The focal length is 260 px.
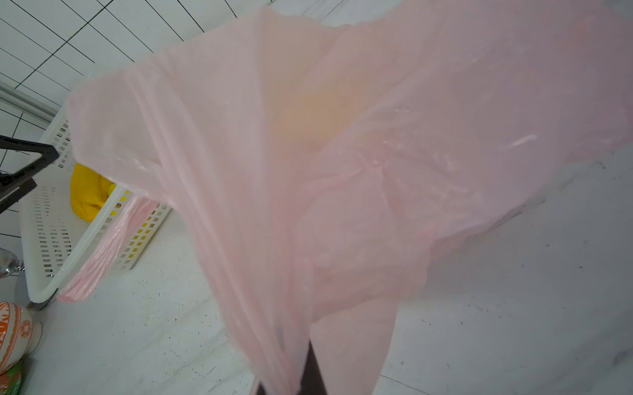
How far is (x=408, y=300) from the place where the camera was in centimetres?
22.9

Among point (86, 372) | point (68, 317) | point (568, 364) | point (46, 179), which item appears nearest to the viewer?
point (568, 364)

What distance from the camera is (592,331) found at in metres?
0.186

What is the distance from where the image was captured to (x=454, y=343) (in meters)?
0.209

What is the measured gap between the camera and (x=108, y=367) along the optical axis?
0.338 metres

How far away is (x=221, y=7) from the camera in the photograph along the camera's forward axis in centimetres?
47.7

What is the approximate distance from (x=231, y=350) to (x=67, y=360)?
1.080 ft

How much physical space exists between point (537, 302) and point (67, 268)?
45.2 centimetres

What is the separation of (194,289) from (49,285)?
0.531 feet

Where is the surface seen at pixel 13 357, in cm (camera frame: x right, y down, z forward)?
(-49.5, 24.4, 37.8)

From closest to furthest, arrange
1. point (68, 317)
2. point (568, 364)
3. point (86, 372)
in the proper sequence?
1. point (568, 364)
2. point (86, 372)
3. point (68, 317)

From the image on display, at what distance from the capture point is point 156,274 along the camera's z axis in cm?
36.0

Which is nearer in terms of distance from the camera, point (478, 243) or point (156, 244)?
point (478, 243)

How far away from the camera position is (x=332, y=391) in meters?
0.209

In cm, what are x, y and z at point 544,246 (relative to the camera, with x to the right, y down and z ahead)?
(16.5, 3.3, 20.7)

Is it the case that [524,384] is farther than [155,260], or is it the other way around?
[155,260]

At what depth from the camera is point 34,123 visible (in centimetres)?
62.2

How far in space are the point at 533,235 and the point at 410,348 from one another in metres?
0.123

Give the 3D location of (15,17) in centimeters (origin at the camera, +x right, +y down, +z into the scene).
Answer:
(-58.5, -32.8, 43.7)

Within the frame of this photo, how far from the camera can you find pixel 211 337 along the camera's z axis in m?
0.291

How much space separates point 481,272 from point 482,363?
0.059m

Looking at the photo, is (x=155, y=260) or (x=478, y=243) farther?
(x=155, y=260)

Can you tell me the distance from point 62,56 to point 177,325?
0.627 m
